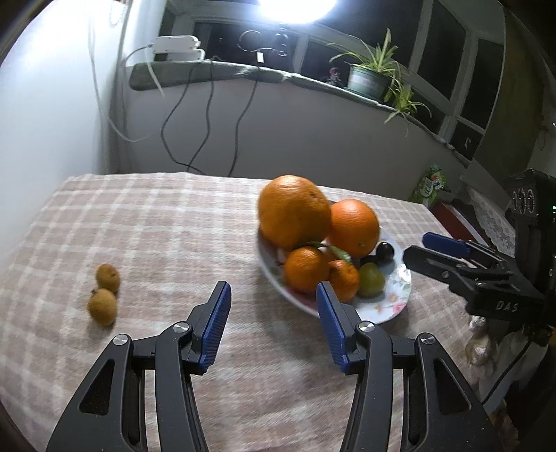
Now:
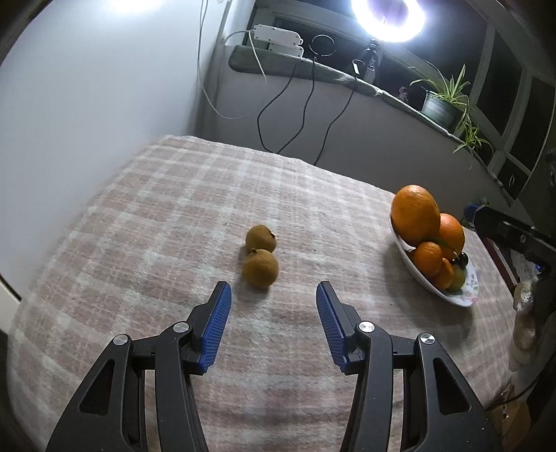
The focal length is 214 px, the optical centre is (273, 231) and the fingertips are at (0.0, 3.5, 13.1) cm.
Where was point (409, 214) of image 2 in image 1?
[268, 217]
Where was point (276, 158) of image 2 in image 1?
[158, 179]
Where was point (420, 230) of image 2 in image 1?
[288, 235]
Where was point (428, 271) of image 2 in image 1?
[302, 289]
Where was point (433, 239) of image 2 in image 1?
[312, 242]
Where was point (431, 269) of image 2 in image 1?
[306, 285]
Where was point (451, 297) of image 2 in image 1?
[362, 307]
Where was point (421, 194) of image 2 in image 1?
[287, 186]
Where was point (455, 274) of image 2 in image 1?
[363, 277]
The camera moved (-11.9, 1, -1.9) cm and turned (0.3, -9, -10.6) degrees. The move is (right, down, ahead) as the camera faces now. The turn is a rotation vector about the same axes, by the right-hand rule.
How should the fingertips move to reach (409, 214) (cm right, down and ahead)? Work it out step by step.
Match in image 1: (268, 217)
Lens distortion: too large to triangulate
Depth ~ 19.4 cm
Right of the camera ~ 14.4 cm
Down from the camera ~ -1.8 cm
Offset = (right, down, depth) - fingertips = (14.4, -1.8, 19.4) - (0.0, 3.5, 13.1) = (14.4, -5.3, 6.3) cm
Would closing now pinch that exact spot? no
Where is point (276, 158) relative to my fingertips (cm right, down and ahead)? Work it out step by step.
Match in image 1: (158, 179)
Lens distortion: too large to triangulate
Depth ~ 33.0 cm
Right of the camera ~ 0.4 cm
Down from the camera ~ -11.7 cm
Offset = (right, down, depth) - fingertips = (0.4, -11.7, 33.0) - (0.0, 3.5, 13.1) = (0.4, -15.2, 19.9) cm
Would closing now pinch that exact spot? no
